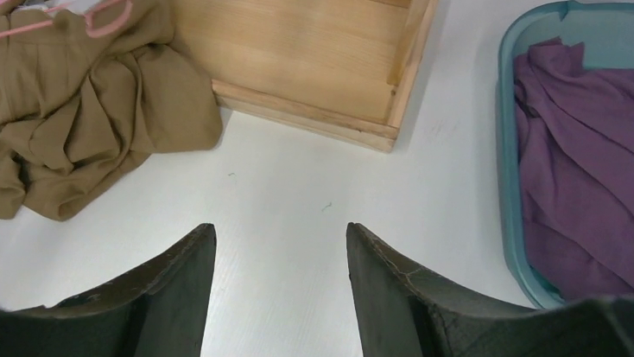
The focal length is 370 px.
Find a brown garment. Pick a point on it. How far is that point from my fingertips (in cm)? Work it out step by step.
Where the fingertips would meet: at (280, 230), depth ≈ 15.0 cm
Brown garment: at (73, 102), depth ≈ 49.3 cm
Ahead = object depth − fingertip depth = 49.3 − 15.0 = 34.3 cm
Right of the fingertips ≈ -27.8 cm
Down from the fingertips ≈ -13.0 cm
Straight-line distance = √(ahead² + right² + down²) = √(34.3² + (-27.8)² + (-13.0)²) = 46.0 cm
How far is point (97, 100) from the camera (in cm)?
47.6
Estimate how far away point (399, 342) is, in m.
0.083
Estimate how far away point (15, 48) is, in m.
0.462
